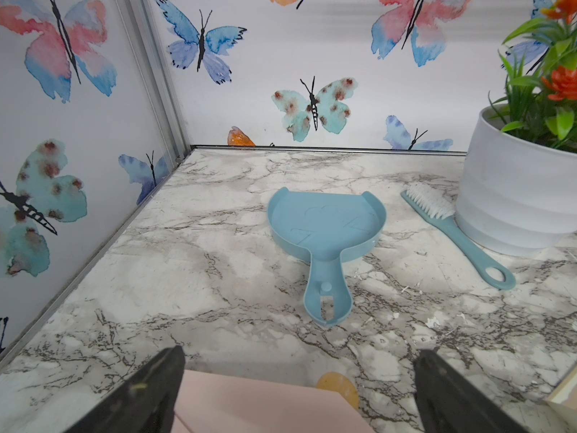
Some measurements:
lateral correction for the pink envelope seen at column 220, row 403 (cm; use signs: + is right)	-5.1
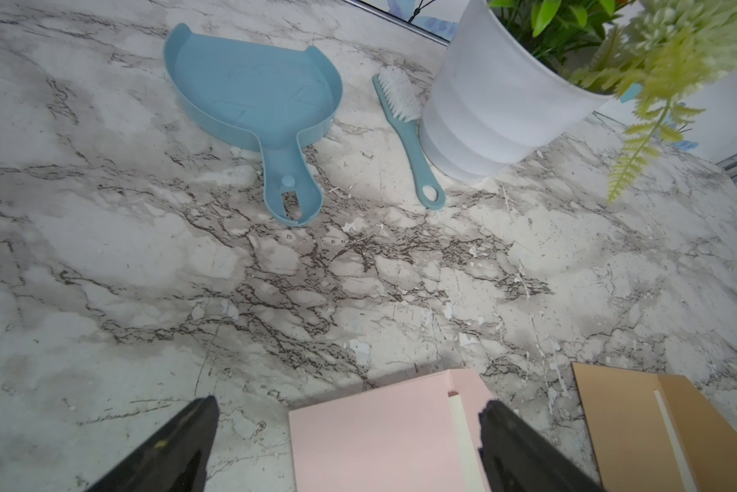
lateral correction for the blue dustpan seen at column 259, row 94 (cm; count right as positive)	-7.2
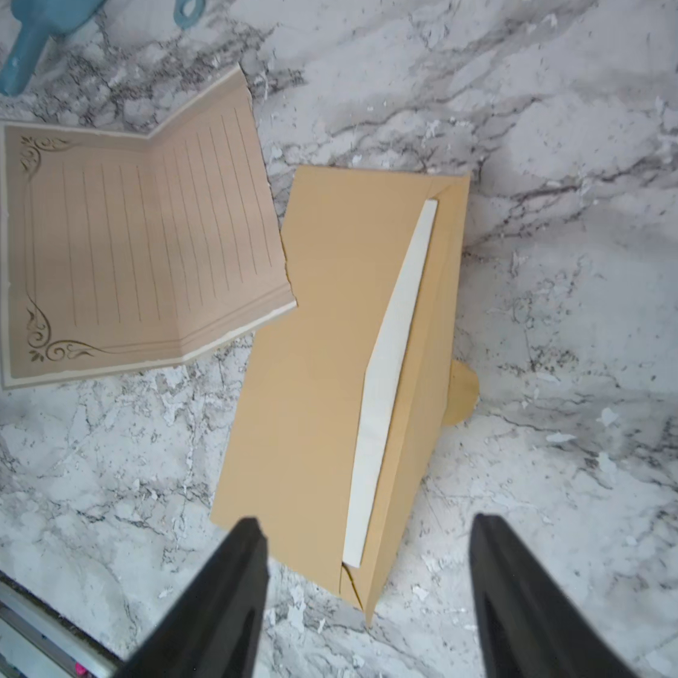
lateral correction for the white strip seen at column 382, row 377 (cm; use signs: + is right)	1.1
